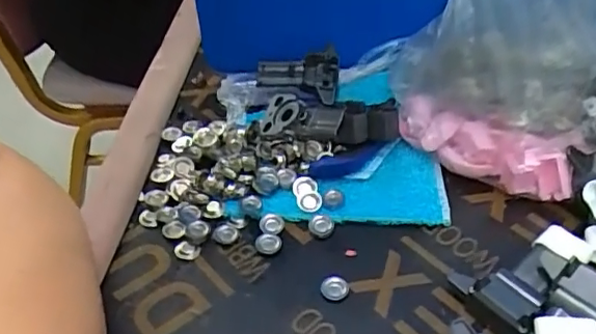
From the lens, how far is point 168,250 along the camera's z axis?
33.0 cm

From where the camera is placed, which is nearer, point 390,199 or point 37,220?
point 37,220

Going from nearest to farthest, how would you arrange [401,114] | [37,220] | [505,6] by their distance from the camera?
[37,220]
[505,6]
[401,114]

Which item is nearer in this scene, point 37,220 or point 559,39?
point 37,220

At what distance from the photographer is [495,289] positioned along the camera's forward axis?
0.928 feet

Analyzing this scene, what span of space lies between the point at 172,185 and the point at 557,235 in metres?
0.223

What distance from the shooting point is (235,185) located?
0.353 m

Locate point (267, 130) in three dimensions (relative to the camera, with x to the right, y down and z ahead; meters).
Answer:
(-0.020, -0.024, 0.377)

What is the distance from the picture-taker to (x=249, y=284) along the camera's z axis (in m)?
0.311

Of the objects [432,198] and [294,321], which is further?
[432,198]

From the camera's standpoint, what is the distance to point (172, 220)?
0.342 metres

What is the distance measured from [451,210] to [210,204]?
5.68 inches

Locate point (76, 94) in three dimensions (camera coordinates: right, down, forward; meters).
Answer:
(-0.376, -0.122, 0.986)

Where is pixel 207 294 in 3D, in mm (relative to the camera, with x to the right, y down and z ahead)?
(-48, 67, 307)

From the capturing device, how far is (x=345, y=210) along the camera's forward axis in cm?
34.3

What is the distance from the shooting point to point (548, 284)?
283 mm

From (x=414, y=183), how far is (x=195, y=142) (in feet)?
0.476

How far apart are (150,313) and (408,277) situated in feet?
0.452

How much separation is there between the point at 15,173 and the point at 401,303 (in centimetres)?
20.3

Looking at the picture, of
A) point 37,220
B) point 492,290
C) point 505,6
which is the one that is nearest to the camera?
point 37,220

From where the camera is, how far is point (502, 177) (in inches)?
14.01

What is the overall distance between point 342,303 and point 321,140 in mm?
109

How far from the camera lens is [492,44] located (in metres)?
0.345
